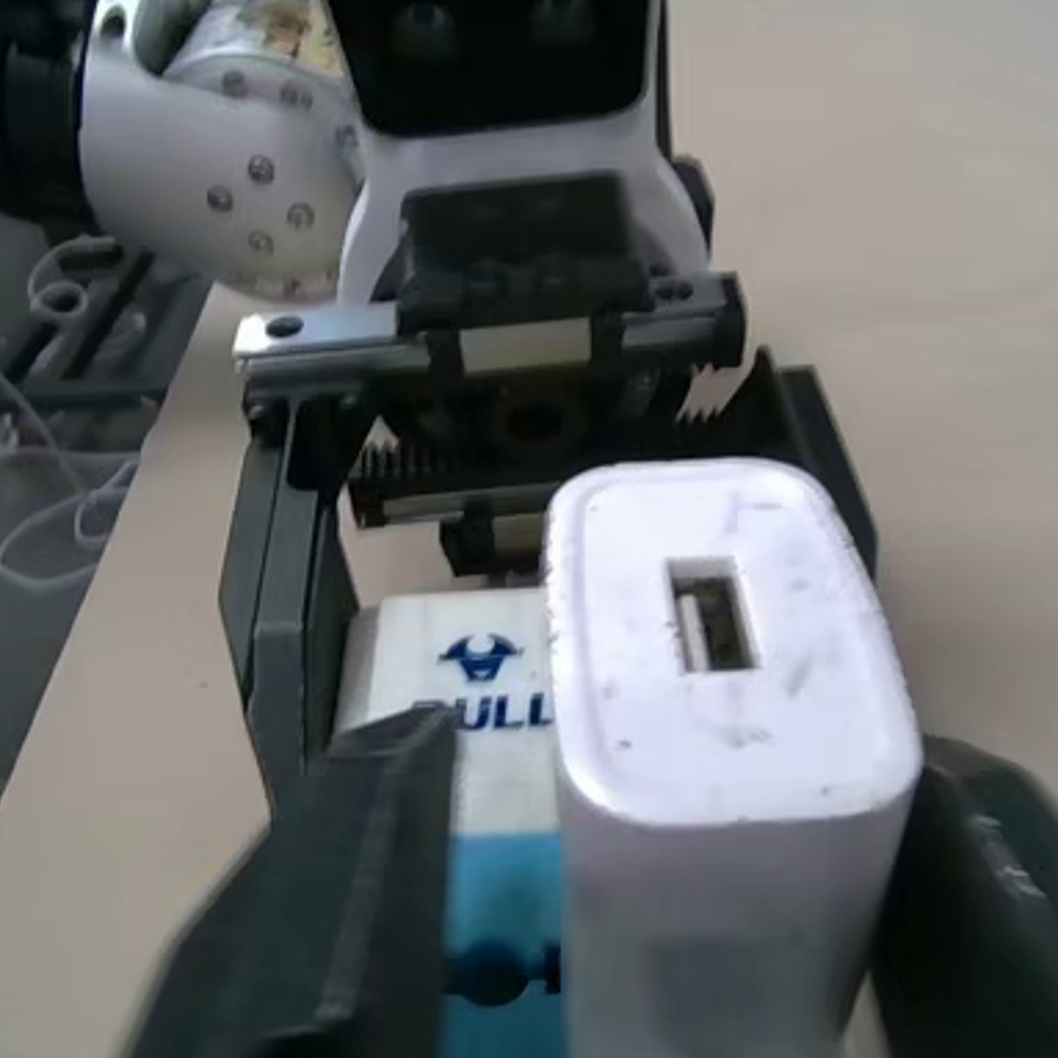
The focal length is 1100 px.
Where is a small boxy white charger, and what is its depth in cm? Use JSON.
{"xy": [736, 727], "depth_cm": 7.7}
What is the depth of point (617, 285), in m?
0.155
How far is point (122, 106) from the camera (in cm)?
22.7
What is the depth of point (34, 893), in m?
0.168
